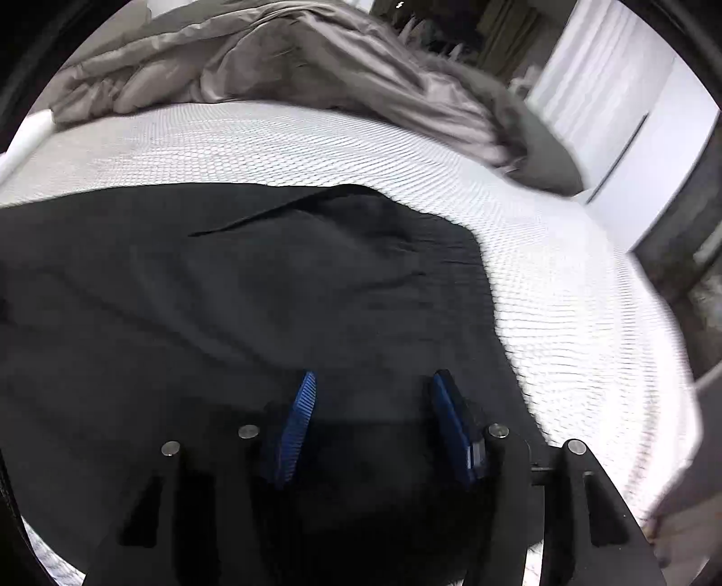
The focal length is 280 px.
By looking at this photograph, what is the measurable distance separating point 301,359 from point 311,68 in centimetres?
63.3

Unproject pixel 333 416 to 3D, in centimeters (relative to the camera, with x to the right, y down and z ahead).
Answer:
(-1.6, 4.8, 11.2)

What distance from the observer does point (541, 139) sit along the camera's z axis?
478 mm

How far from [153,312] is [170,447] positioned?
83mm

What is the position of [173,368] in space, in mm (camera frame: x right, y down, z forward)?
(-91, 30, 103)

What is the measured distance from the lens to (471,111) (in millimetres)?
476

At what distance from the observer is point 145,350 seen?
3.99 inches

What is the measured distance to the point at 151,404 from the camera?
8.9 cm

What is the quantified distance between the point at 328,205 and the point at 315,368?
0.412ft

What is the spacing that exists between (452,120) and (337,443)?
24.53 inches

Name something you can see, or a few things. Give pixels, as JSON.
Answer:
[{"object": "pants", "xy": [253, 293]}, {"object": "white textured mattress", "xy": [563, 288]}, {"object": "rumpled grey duvet", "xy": [315, 62]}]

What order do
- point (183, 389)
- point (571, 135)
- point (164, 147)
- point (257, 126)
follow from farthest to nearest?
point (571, 135) → point (257, 126) → point (164, 147) → point (183, 389)

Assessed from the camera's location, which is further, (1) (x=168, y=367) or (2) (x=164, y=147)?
(2) (x=164, y=147)

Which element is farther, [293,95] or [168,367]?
[293,95]

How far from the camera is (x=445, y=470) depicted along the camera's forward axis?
102mm

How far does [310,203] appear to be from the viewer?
194mm

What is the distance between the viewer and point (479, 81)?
479mm

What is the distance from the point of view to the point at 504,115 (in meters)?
0.481
